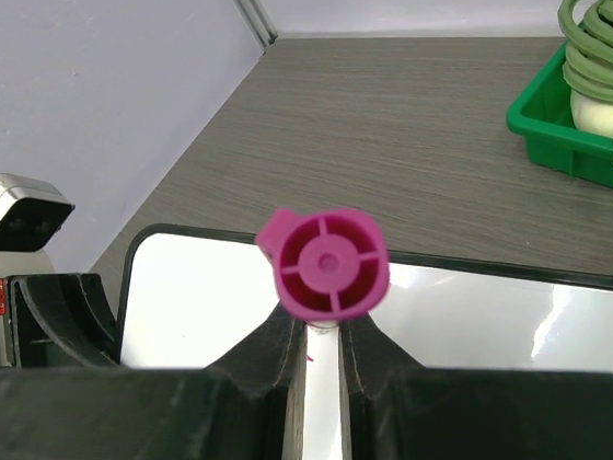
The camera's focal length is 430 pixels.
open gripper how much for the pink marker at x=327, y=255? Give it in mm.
18 millimeters

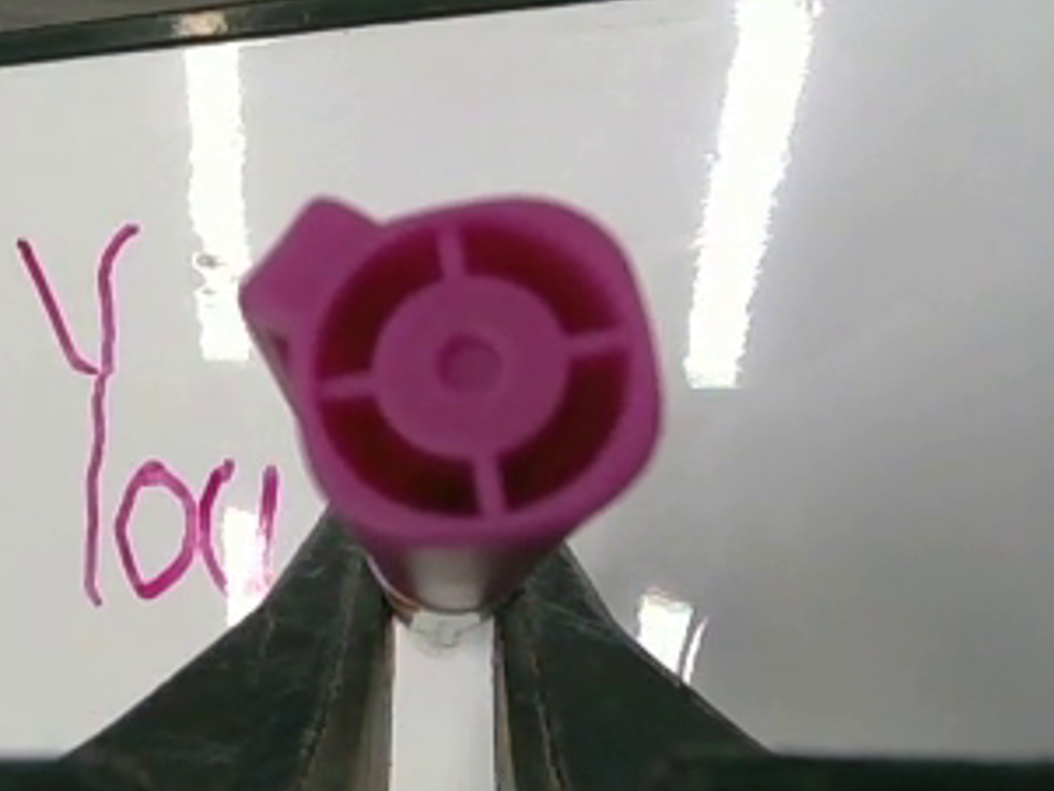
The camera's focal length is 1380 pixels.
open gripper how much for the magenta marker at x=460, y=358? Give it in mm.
17 millimeters

